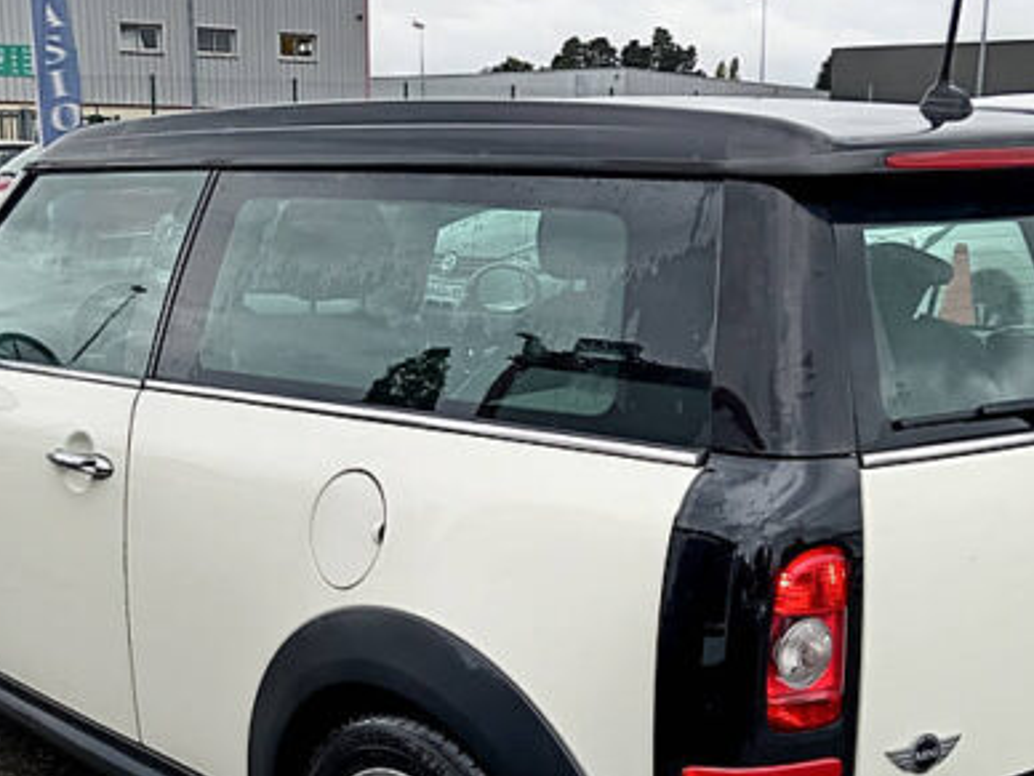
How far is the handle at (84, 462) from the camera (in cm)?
271.2
